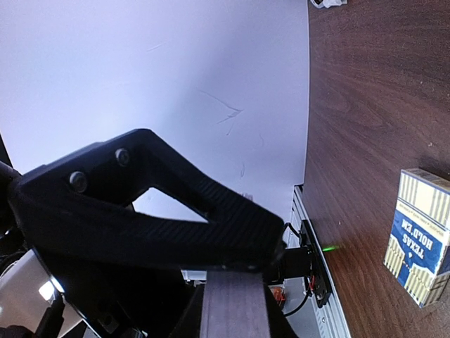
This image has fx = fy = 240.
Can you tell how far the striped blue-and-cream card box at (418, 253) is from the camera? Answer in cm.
About 13.0 centimetres.

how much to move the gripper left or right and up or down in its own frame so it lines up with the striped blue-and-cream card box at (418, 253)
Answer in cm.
Go 13.9 centimetres right and 2.4 centimetres down.

